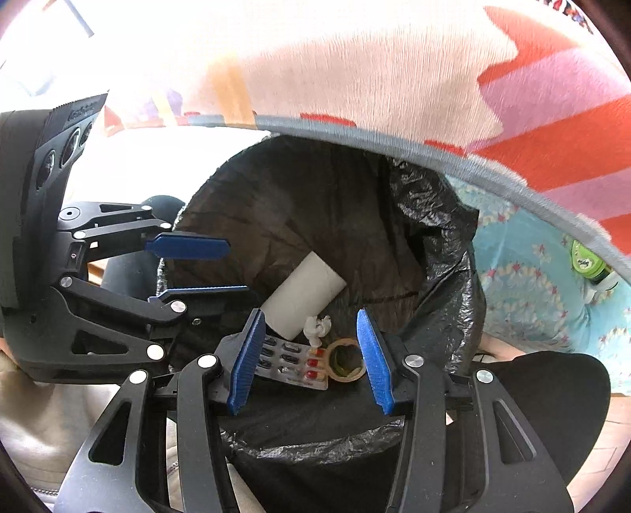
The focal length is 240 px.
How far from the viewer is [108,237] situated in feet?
0.345

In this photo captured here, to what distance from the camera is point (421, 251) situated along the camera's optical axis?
0.162 m

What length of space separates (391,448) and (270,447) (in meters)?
0.076

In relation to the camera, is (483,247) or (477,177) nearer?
(477,177)

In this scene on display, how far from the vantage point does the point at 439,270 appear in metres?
0.123

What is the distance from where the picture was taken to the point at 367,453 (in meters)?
0.094

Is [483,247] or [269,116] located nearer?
[269,116]

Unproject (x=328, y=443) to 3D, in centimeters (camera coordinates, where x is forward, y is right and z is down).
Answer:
(10.8, 0.7, 10.6)

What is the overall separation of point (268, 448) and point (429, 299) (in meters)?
0.138

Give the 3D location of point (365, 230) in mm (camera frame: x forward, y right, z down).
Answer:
(227, 47, -25)

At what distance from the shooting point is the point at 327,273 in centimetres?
27.3

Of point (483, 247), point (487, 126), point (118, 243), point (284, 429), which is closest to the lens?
point (487, 126)

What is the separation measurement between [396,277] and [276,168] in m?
0.163

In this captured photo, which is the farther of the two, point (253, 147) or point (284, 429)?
point (253, 147)

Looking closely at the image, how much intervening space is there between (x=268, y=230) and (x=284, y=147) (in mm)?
100

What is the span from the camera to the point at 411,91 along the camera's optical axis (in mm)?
61

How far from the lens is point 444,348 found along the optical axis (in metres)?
0.106

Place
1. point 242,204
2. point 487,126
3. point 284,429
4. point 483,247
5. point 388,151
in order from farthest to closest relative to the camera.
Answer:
point 483,247
point 242,204
point 284,429
point 388,151
point 487,126

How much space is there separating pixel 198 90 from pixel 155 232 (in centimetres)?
9.2

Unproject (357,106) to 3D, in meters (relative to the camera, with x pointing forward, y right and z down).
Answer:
(0.077, 0.016, -0.056)

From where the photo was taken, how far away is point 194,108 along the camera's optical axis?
12.0 centimetres

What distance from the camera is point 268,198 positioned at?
21.8 centimetres

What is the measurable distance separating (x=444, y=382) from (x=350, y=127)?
3.89 inches
